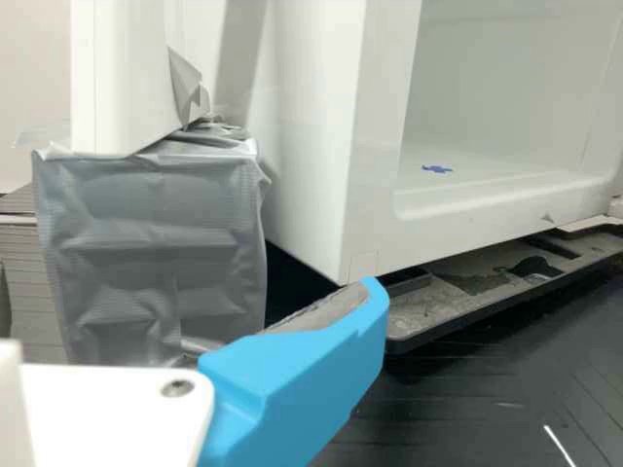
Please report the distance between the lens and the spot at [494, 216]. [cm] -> 28.7 centimetres
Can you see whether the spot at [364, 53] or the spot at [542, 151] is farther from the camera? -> the spot at [542, 151]
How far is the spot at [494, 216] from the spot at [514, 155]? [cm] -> 17.6 centimetres
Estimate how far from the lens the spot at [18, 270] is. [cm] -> 29.9 centimetres
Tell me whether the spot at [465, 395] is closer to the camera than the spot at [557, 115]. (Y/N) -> Y
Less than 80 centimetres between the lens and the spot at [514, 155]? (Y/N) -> Y
